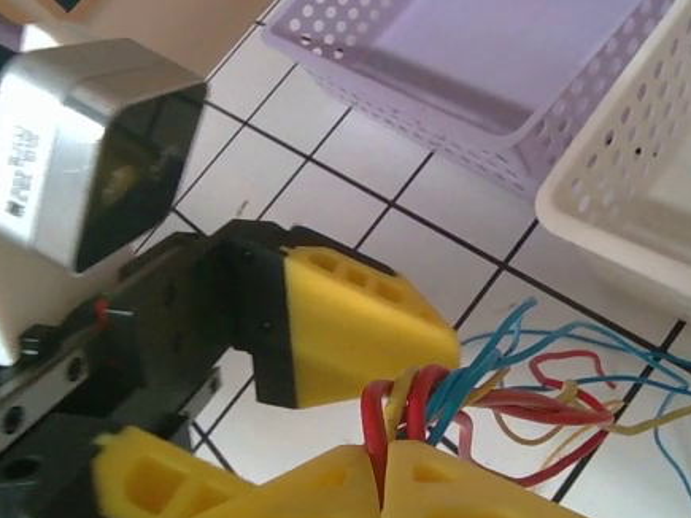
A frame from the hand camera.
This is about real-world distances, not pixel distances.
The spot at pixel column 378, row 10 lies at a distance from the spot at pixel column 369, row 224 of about 19.7 cm.
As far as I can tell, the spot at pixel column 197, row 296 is 19.0 cm from the camera.
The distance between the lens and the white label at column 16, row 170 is 12.6 cm.
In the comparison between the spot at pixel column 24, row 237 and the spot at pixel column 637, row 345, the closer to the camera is the spot at pixel column 24, row 237.
